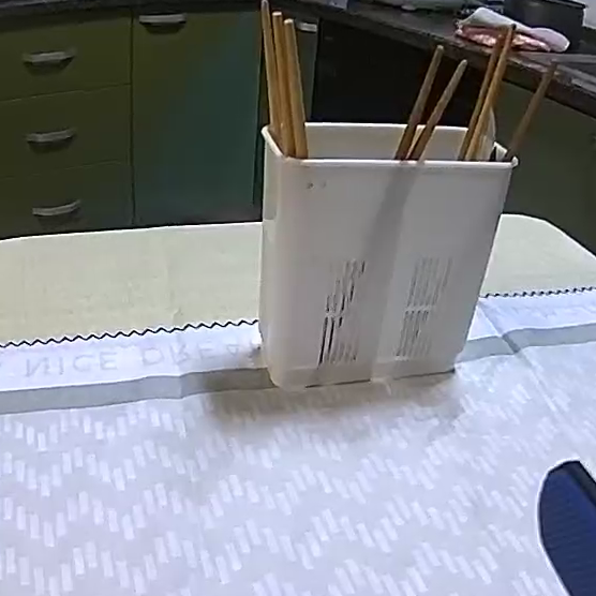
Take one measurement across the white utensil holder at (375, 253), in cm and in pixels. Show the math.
Physical size ≈ 16.3 cm
Opposite edges: (384, 377), (389, 125)
Apparent size = √((389 − 384)² + (377 − 125)²) = 252 px
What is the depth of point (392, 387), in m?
0.432
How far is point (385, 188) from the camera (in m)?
0.351
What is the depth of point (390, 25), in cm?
134.1
